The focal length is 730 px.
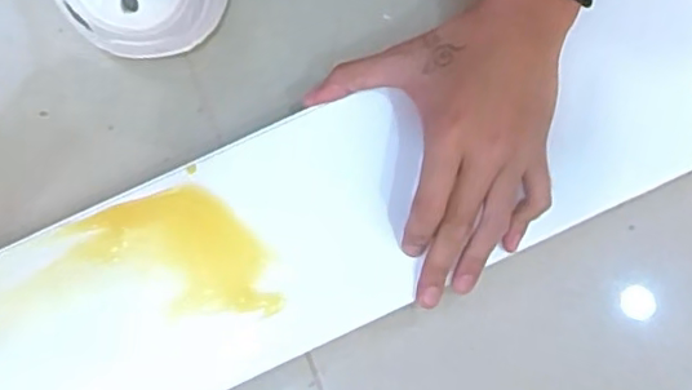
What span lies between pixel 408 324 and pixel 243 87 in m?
0.18

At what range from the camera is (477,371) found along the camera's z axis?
420mm

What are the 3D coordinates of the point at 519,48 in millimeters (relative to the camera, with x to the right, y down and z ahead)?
(92, -78, 378)

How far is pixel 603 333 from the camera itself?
0.41 metres

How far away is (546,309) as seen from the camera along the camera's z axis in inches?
16.51

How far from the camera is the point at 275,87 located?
17.67 inches

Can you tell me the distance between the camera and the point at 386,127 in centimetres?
41.8

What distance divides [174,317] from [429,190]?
0.526 ft

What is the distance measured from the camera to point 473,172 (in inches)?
14.72

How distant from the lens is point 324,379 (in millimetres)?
426

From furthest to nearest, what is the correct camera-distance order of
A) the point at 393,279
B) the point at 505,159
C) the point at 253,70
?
the point at 253,70, the point at 393,279, the point at 505,159

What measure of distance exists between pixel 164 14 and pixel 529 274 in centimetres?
25.9

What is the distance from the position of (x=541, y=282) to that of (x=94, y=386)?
0.26m

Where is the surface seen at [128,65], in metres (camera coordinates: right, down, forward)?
(-0.135, -0.081, 0.462)

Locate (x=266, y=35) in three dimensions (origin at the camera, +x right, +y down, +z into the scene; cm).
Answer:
(-4.9, -10.0, 45.6)

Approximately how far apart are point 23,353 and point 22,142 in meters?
0.13

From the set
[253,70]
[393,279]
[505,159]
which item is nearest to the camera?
[505,159]

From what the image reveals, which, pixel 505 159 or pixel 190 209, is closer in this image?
pixel 505 159

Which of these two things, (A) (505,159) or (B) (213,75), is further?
(B) (213,75)

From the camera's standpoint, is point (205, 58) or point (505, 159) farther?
point (205, 58)

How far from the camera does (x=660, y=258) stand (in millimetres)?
416

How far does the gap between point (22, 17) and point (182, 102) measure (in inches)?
4.66

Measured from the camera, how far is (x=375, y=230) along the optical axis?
16.34 inches
